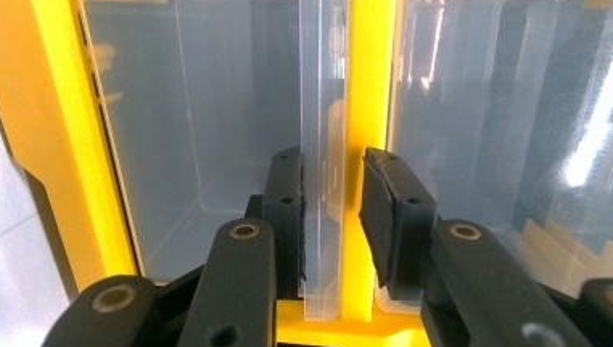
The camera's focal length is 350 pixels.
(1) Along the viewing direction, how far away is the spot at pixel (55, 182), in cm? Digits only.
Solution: 11.3
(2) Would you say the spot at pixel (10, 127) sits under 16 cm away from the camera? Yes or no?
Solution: yes
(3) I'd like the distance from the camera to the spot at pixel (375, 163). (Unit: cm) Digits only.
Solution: 8.8
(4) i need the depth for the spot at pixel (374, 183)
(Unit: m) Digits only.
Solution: 0.085
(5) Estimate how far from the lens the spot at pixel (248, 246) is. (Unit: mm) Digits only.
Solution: 66
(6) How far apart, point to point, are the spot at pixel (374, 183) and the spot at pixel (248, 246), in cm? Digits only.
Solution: 3.5
